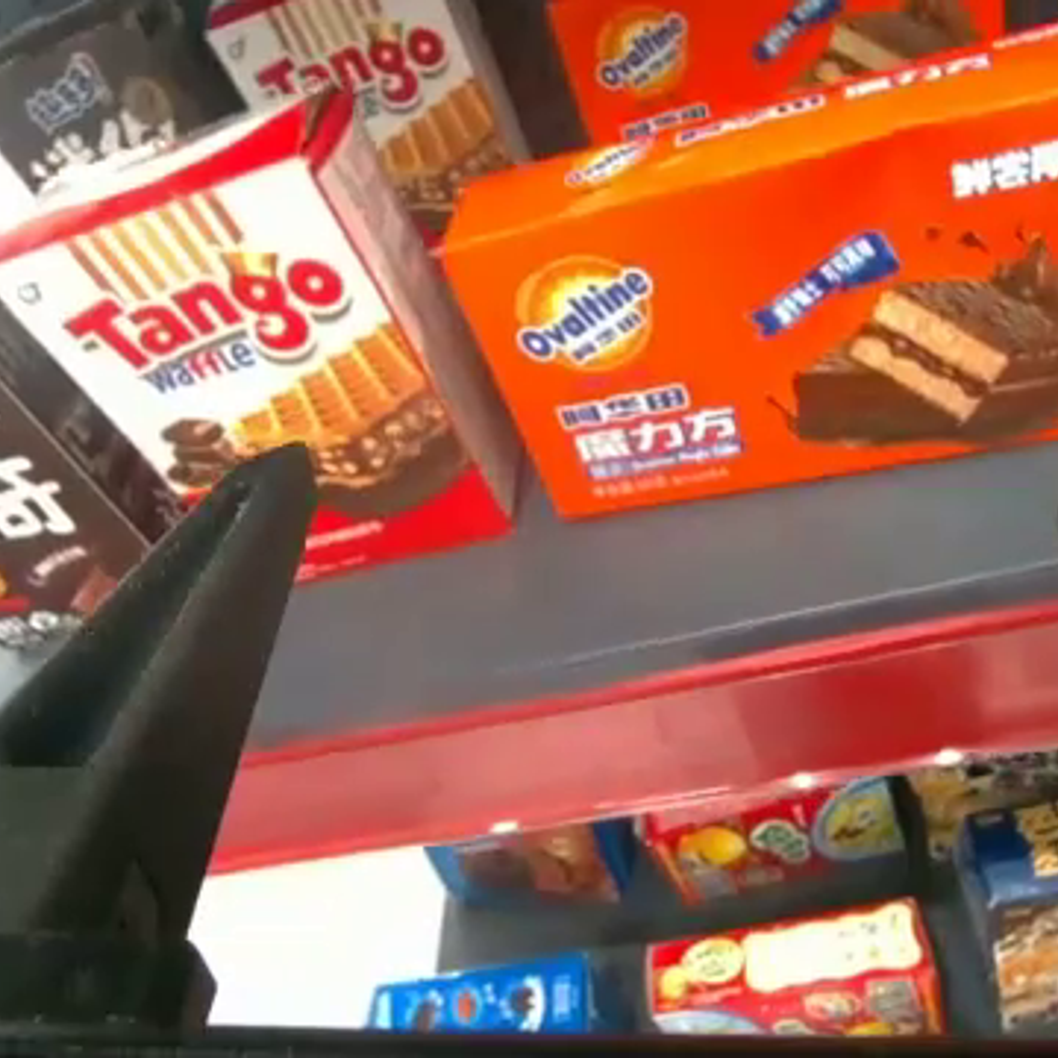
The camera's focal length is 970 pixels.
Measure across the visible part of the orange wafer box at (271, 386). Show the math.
Real span: about 13.7 cm
Endpoints: (148, 152), (364, 563)
Span in pixels = sqrt((364 - 148)^2 + (563 - 152)^2) = 464 px
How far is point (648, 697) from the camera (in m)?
0.258
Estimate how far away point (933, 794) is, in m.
0.545
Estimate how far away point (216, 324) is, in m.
0.265
